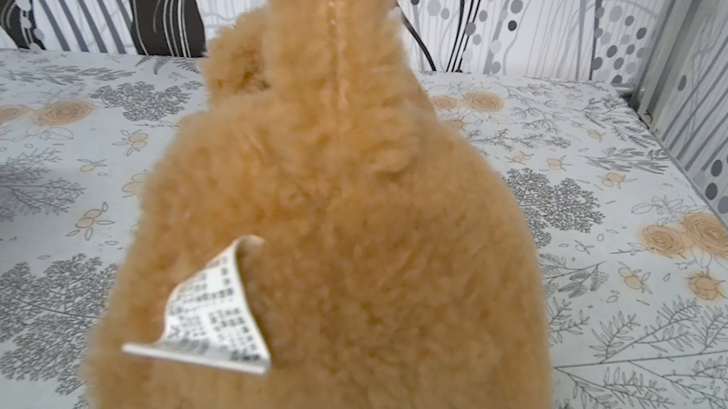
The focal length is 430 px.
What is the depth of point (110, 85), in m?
0.394
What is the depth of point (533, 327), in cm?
11.8
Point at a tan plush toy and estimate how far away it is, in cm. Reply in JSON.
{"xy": [347, 261], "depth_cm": 9.2}
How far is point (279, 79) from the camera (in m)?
0.089
